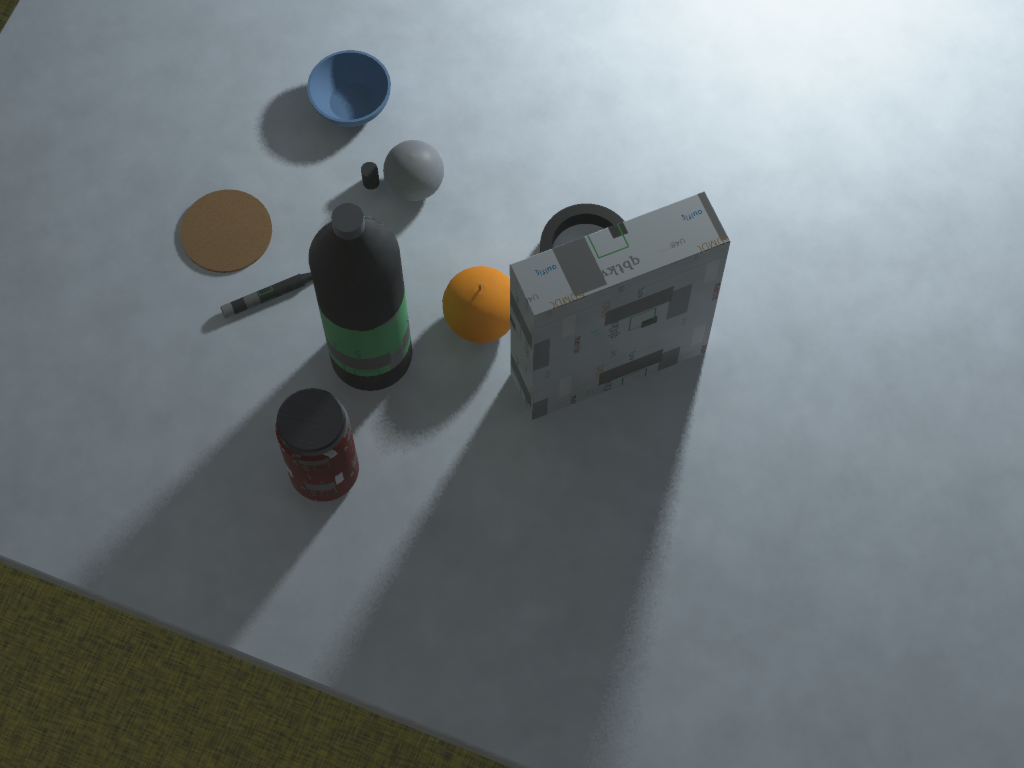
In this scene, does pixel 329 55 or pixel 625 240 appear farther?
pixel 329 55

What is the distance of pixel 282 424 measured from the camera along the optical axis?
1.87 meters

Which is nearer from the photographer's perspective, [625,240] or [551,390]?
[625,240]

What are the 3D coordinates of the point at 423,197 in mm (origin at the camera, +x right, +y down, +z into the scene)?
(-96, -203, 2098)

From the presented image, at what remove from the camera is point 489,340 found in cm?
202.8

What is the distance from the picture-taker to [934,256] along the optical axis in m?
2.10

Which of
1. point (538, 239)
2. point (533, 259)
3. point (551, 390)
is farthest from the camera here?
point (538, 239)

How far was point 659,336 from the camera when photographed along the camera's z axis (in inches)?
77.20

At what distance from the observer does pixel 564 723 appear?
1.90 meters

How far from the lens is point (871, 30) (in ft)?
7.26

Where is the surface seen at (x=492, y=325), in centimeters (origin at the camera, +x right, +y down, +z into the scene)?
(-2.0, -6.1, 200.8)

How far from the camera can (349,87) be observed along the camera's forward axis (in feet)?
7.16

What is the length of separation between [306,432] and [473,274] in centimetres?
27.0

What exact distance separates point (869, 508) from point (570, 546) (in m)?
0.31

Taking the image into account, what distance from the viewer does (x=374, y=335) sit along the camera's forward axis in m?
1.92

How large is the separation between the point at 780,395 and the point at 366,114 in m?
0.56

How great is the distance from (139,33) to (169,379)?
1.433 feet
